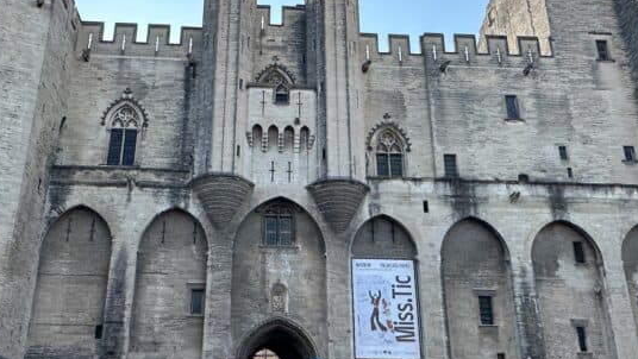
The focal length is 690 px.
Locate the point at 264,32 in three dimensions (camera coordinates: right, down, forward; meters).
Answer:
(-2.01, -5.44, 25.52)

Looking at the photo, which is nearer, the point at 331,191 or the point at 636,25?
the point at 331,191

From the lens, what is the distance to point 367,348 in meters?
20.7

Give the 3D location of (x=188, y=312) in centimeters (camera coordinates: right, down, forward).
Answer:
(-392, 399, 2080)

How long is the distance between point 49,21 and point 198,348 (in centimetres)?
1124

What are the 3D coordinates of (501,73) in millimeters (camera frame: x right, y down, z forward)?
(6870, -4018, 26419)

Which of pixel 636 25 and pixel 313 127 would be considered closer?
pixel 313 127

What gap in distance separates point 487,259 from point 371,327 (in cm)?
463

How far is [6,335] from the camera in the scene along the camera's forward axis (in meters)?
18.4

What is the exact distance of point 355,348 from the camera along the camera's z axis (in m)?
20.6

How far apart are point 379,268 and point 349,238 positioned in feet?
4.27

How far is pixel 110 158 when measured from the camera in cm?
2312

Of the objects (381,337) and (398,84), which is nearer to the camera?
(381,337)

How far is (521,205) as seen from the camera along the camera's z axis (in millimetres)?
22995

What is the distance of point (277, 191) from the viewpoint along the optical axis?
860 inches

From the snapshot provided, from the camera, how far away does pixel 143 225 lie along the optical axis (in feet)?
69.2

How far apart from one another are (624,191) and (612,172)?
1.54m

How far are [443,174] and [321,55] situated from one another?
5.90m

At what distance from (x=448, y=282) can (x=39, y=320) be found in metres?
12.5

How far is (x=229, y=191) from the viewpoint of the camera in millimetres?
21159

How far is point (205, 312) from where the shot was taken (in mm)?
20230
